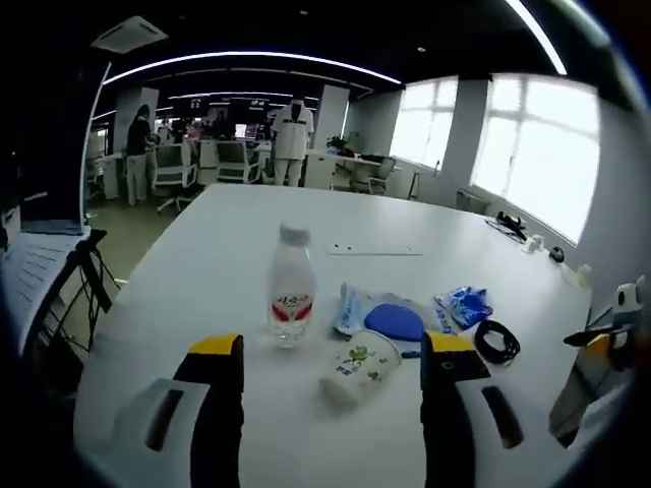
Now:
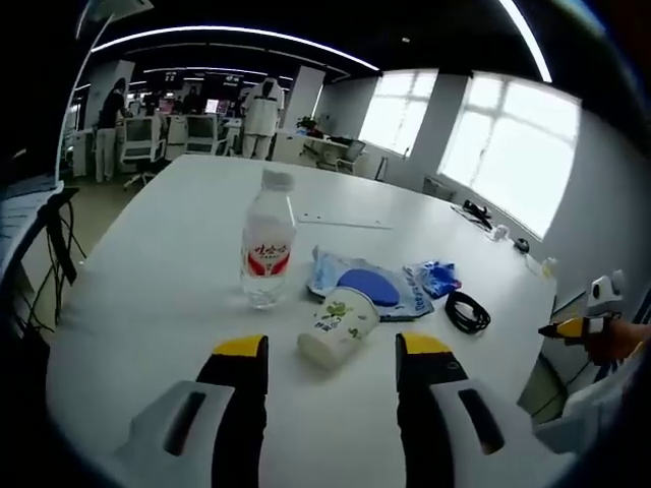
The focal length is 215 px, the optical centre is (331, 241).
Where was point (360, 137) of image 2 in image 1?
[391, 153]
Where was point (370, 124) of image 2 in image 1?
[399, 139]
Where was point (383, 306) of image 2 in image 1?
[409, 341]
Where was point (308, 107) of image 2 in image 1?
[337, 126]
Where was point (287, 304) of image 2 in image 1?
[313, 342]
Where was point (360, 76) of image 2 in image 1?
[384, 91]
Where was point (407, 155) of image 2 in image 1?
[438, 168]
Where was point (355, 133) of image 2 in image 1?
[385, 150]
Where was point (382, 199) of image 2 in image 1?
[413, 221]
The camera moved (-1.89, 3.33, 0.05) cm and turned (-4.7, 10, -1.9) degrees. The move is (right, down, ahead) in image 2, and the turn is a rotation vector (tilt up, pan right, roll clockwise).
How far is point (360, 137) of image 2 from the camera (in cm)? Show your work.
In image 1: (391, 153)
Lens distortion: too large to triangulate
Estimated depth ≈ 449.6 cm
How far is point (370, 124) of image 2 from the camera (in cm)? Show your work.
In image 1: (399, 139)
Lens distortion: too large to triangulate
Estimated depth ≈ 414.8 cm
